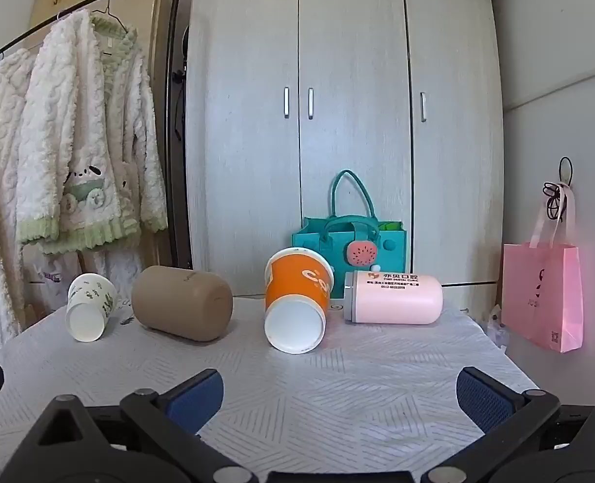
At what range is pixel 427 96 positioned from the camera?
103.5cm

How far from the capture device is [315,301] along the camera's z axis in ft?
1.112

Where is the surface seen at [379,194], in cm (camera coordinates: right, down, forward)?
(24.4, -14.5, 107.7)

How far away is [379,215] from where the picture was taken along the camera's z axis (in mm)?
1086

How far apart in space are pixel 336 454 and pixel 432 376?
0.421 feet

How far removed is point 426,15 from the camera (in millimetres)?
990

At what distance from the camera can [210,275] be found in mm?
371

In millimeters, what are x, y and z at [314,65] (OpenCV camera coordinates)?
(40, -539, 1017)

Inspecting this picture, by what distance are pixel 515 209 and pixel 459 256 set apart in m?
0.256

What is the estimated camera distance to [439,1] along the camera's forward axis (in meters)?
0.979

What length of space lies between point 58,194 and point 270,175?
0.598 m

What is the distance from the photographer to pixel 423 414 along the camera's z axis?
228 mm

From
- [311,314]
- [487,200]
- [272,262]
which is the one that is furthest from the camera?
[487,200]

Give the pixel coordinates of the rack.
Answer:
[175, 128]

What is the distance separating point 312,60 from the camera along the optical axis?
39.91 inches

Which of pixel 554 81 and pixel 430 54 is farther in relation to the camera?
pixel 430 54

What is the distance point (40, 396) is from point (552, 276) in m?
0.974

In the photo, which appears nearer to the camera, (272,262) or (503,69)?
(272,262)
